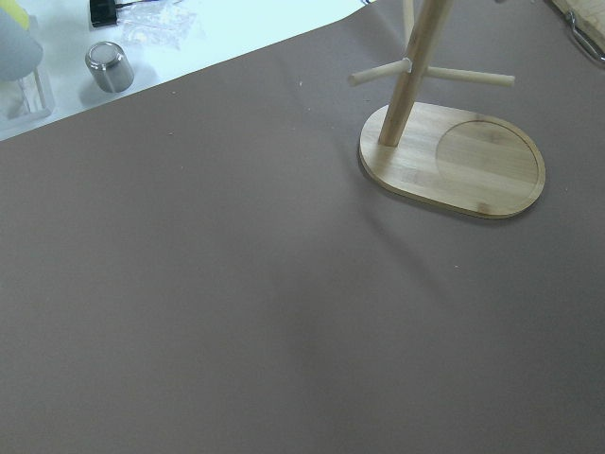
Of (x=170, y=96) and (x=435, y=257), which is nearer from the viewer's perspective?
(x=435, y=257)

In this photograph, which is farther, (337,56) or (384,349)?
(337,56)

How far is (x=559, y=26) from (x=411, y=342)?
1.670 ft

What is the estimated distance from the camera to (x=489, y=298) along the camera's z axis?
457 millimetres

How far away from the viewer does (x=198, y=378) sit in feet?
1.372

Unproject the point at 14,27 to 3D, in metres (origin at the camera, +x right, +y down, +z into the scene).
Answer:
(-0.367, -0.257, 0.556)

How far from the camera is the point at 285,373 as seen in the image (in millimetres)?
422

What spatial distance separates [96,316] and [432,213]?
1.219 feet

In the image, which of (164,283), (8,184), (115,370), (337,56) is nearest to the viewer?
(115,370)

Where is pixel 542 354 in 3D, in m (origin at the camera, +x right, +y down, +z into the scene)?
(0.237, 0.124, 0.435)

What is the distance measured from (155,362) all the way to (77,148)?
0.272m

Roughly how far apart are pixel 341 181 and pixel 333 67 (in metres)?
0.171

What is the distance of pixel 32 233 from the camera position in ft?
1.553

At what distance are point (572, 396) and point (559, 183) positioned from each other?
9.43 inches

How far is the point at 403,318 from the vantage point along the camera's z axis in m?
0.447

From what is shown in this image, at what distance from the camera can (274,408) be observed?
1.344ft

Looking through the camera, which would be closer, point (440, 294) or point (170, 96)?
point (440, 294)

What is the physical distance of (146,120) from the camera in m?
0.536

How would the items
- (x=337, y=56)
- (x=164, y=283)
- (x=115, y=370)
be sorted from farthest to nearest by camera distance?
(x=337, y=56) > (x=164, y=283) > (x=115, y=370)

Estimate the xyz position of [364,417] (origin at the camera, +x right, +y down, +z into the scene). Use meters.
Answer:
(0.057, 0.174, 0.408)

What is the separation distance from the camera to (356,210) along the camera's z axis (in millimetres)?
494

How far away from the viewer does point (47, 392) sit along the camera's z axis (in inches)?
16.14

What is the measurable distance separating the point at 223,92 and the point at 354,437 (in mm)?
422
